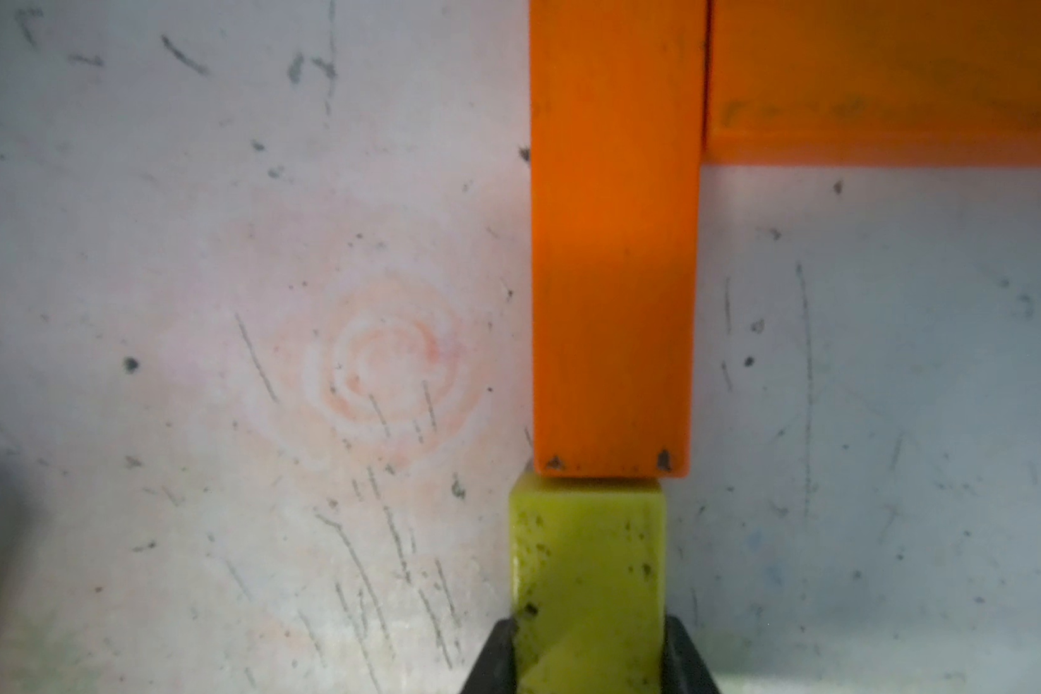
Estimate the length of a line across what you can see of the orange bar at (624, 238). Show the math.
Real size ≈ 2.8 cm
Edge pixels: (532, 238), (695, 238)
Size in the image = 695 - 532 = 163 px
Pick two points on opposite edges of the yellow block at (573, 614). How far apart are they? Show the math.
Real size ≈ 2.7 cm
Edge pixels: (514, 614), (663, 614)
Size in the image = 663 - 514 = 149 px
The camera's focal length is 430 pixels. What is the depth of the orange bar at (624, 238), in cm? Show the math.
Depth = focal length * real size / size in the image = 430 * 2.8 / 163 = 7.4 cm
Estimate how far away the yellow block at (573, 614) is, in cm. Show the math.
Depth = focal length * real size / size in the image = 430 * 2.7 / 149 = 7.8 cm
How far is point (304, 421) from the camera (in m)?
0.094
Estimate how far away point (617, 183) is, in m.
0.071
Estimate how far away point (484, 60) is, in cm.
8.4
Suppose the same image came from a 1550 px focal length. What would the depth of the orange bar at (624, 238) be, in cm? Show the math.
Depth = focal length * real size / size in the image = 1550 * 2.8 / 163 = 26.6 cm
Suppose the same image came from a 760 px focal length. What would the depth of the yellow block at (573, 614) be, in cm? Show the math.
Depth = focal length * real size / size in the image = 760 * 2.7 / 149 = 13.8 cm
